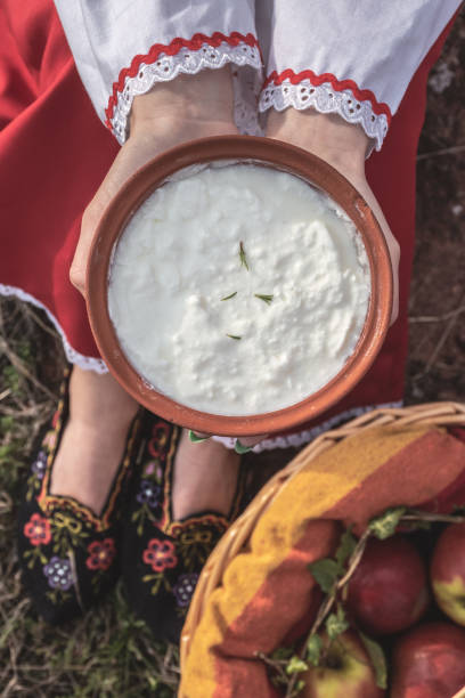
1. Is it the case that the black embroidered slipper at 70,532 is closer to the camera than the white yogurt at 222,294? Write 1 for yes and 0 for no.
0
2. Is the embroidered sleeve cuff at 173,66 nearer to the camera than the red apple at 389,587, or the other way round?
the embroidered sleeve cuff
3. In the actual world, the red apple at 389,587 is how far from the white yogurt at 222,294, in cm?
31.7 cm
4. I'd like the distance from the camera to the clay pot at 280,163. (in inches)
21.2 in
